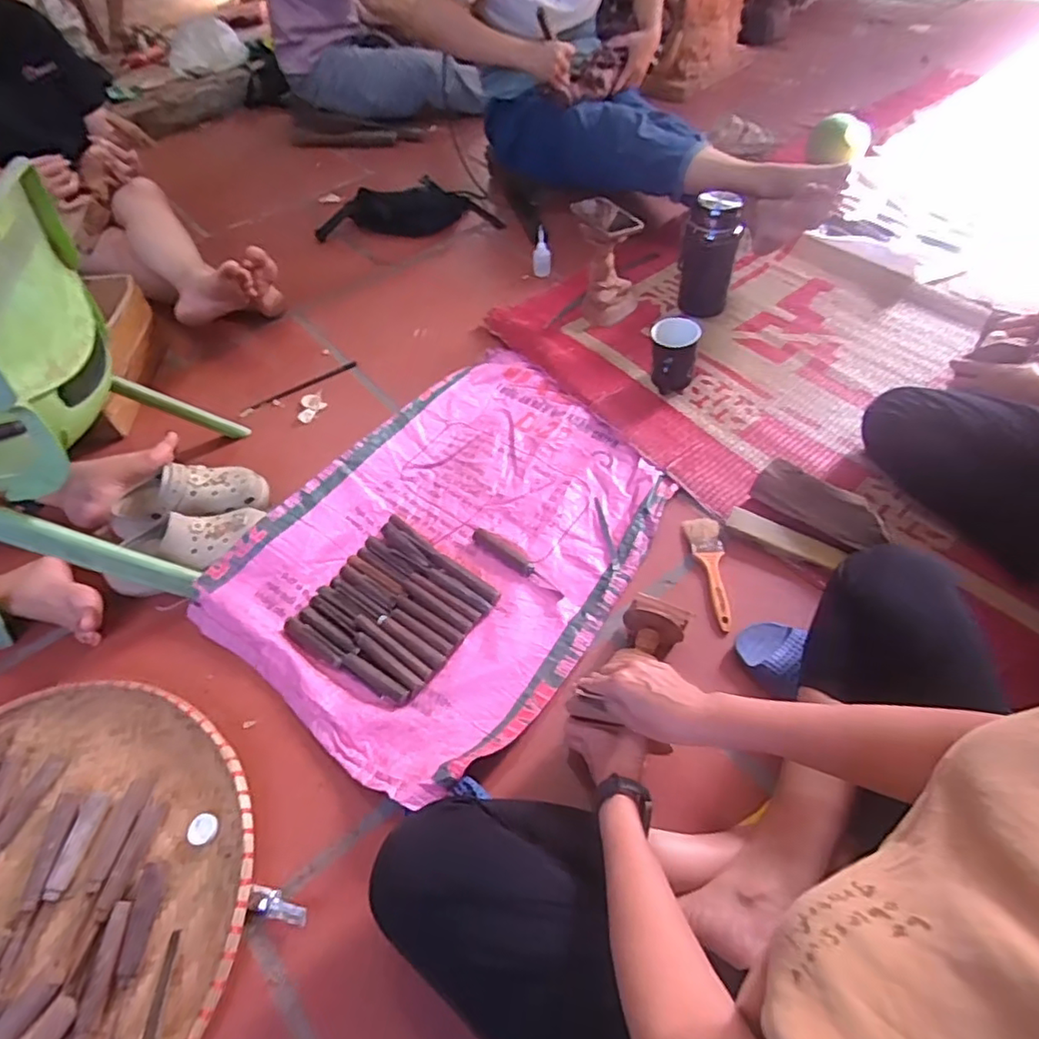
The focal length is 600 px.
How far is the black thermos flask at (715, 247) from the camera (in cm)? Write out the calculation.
Endpoints: (723, 192), (691, 317)
Actual span ≈ 25.0 cm
Span in the image = √((723 - 691)² + (317 - 192)²) = 129 px
Depth = focal length · actual span / span in the image = 600 · 25.0 / 129 = 116.3 cm
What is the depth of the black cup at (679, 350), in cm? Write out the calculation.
Endpoints: (680, 315), (663, 395)
Actual span ≈ 14.3 cm
Span in the image = √((680 - 663)² + (395 - 315)²) = 82 px
Depth = focal length · actual span / span in the image = 600 · 14.3 / 82 = 104.6 cm
